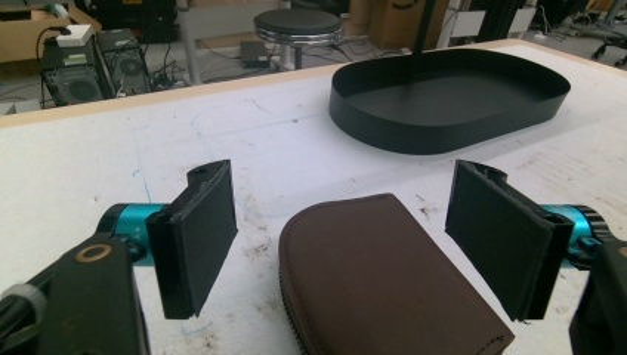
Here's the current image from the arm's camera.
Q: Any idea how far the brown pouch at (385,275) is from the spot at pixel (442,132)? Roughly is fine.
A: 17 centimetres
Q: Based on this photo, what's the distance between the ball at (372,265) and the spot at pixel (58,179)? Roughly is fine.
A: no ball visible
